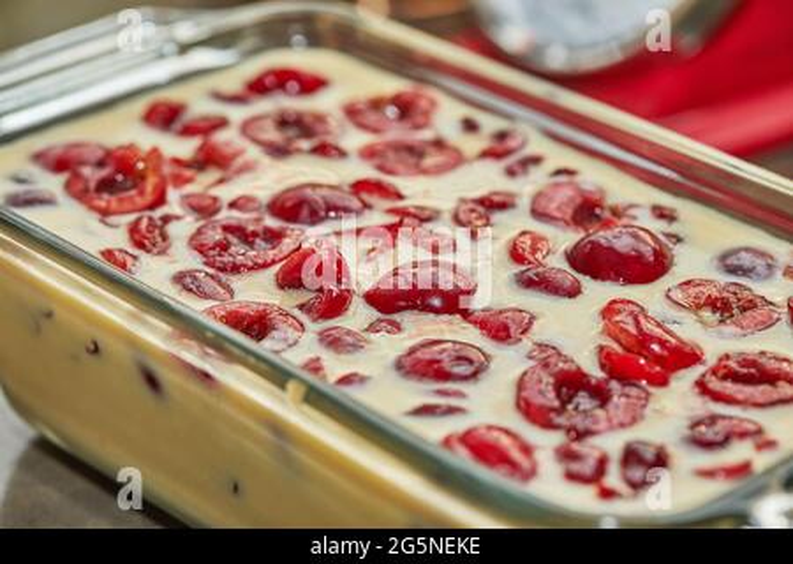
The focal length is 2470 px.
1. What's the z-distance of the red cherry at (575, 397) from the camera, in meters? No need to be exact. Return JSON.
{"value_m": 0.46}
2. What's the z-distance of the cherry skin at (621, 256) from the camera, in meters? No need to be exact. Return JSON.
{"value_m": 0.50}
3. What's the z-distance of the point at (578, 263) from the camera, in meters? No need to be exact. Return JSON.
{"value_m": 0.51}
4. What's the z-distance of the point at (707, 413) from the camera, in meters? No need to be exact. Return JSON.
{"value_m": 0.46}
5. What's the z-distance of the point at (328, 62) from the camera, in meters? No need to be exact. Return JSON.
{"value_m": 0.63}
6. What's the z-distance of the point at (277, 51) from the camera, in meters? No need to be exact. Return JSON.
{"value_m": 0.63}
